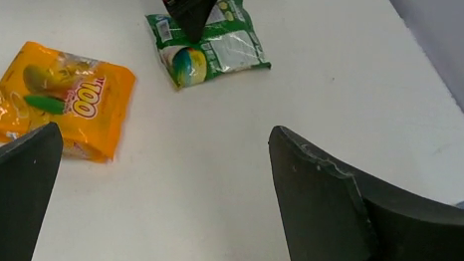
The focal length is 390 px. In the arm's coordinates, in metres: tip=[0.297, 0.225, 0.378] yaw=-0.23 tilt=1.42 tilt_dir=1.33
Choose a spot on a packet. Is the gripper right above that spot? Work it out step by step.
Packet: pixel (47, 86)
Spot straight below the gripper: (151, 258)
Error right in the picture ≈ -0.143 m
Error up in the picture ≈ 0.194 m
Picture right, in the arm's axes = (cos(yaw), sin(yaw)) = (cos(-0.23), sin(-0.23)) = (0.974, -0.228)
Picture up, in the arm's axes = (-sin(yaw), cos(yaw)) = (0.228, 0.974)
Move = error right * picture right + error up * picture up = -0.143 * (0.974, -0.228) + 0.194 * (0.228, 0.974) = (-0.095, 0.222) m
New position = tip + move = (0.297, 0.225) + (-0.095, 0.222) = (0.202, 0.447) m
Length of the move = sqrt((-0.095)^2 + 0.222^2) = 0.241 m
Lined up (within 0.02 m)? 0.241 >= 0.02, so no
